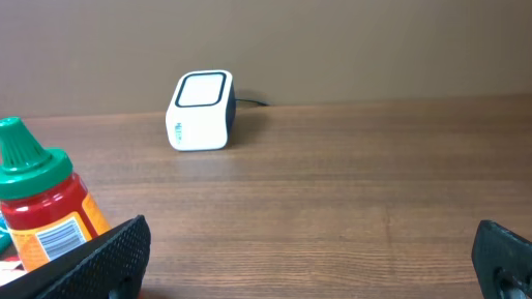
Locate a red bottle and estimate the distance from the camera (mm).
(35,202), 202 millimetres
